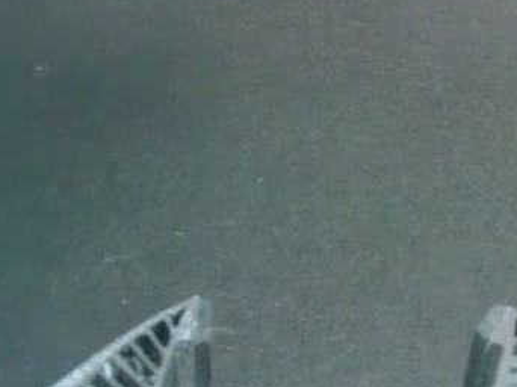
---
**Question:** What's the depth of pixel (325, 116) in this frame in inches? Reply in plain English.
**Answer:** Roughly 12.1 inches.

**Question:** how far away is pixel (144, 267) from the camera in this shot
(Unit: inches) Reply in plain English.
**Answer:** Depth: 11.3 inches.

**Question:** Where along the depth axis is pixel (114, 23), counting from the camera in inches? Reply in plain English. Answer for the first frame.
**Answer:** It's 12.6 inches away.

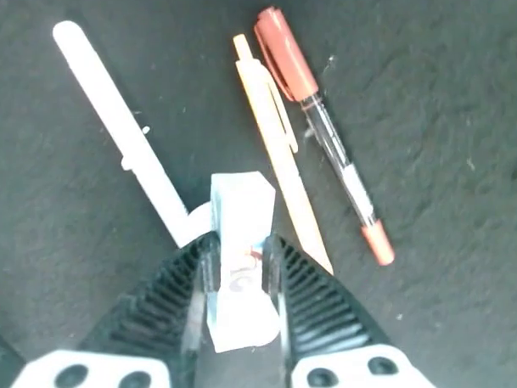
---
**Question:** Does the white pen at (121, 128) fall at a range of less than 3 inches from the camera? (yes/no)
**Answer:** no

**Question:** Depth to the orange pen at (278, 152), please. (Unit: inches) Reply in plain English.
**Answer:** Roughly 7.9 inches from the viewpoint.

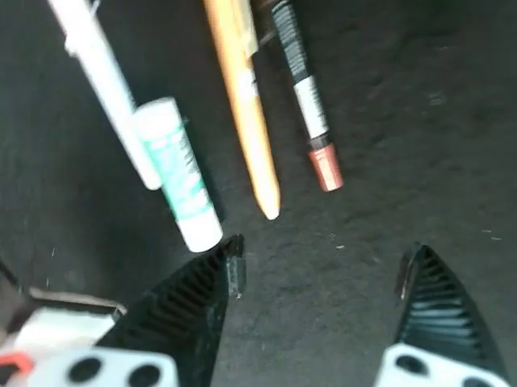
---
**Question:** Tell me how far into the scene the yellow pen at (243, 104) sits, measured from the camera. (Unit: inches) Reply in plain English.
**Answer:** That's 7.4 inches.

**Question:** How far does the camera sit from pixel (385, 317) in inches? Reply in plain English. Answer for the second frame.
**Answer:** It's roughly 9.5 inches from the lens.

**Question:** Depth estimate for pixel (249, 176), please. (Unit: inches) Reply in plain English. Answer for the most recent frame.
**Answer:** 8.4 inches or so.

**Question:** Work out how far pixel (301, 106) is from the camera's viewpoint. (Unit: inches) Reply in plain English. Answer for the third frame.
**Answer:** 7.6 inches.

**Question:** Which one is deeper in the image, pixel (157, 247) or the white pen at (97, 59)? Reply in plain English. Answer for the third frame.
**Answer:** My answer is pixel (157, 247).

